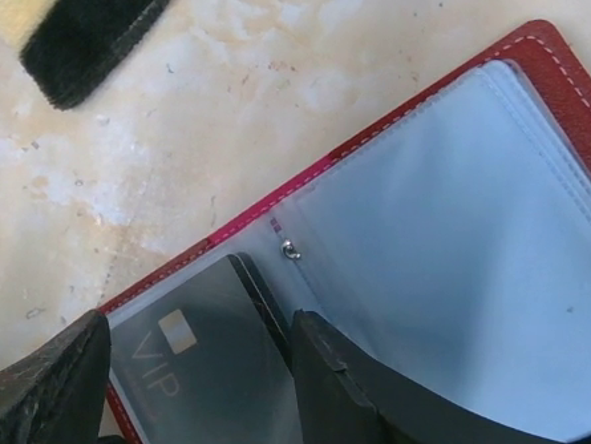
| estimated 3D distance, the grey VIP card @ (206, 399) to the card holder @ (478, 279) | 87 millimetres |
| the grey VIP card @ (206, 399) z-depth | 176 millimetres |
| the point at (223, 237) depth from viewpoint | 170 millimetres |
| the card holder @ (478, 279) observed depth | 159 millimetres |
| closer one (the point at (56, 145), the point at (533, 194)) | The point at (533, 194) |
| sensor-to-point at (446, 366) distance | 161 millimetres |
